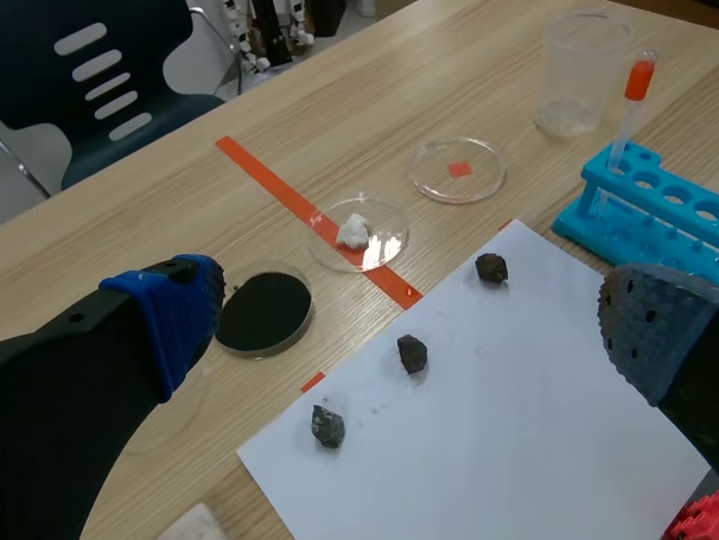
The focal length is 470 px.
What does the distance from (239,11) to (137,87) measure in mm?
833

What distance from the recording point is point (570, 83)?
442 millimetres

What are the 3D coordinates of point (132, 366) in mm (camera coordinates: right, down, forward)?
(-41, 18, 84)

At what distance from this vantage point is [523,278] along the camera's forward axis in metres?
0.377

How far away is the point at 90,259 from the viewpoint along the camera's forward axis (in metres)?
0.446

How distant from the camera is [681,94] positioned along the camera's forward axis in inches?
19.58

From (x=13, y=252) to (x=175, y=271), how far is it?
0.478 m

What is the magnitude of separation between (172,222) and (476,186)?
30.0cm

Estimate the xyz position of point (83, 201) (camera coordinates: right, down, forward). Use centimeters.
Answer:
(-29.8, -7.4, 50.1)

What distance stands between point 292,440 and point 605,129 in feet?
1.405

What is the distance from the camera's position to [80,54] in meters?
0.931

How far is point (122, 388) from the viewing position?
8.1 centimetres

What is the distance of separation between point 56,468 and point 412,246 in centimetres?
36.0

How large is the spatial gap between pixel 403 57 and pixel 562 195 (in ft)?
0.991

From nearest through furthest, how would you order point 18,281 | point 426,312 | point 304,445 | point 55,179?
1. point 304,445
2. point 426,312
3. point 18,281
4. point 55,179

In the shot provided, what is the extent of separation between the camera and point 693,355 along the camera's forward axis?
0.079 metres

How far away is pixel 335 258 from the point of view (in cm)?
41.2

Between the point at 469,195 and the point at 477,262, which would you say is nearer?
the point at 477,262

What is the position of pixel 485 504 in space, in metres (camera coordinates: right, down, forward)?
(0.076, 0.142, 0.279)

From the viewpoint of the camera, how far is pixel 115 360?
7.9 centimetres

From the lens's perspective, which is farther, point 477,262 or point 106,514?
point 477,262

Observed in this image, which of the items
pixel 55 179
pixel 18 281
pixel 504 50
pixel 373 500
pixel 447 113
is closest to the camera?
pixel 373 500

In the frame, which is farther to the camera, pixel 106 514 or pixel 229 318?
pixel 229 318
